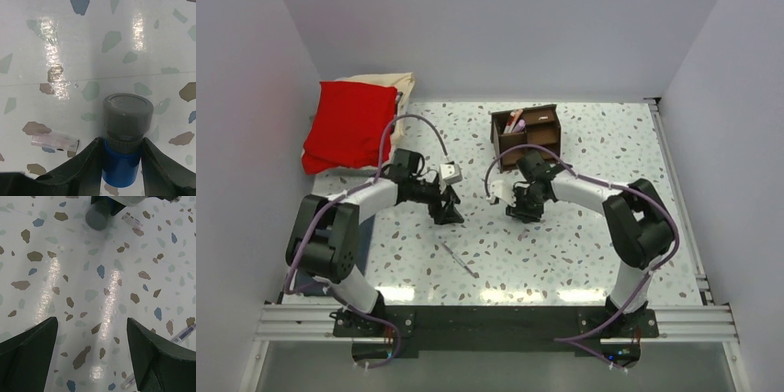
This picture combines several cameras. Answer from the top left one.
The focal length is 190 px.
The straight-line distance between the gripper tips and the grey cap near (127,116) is 4.1 cm.
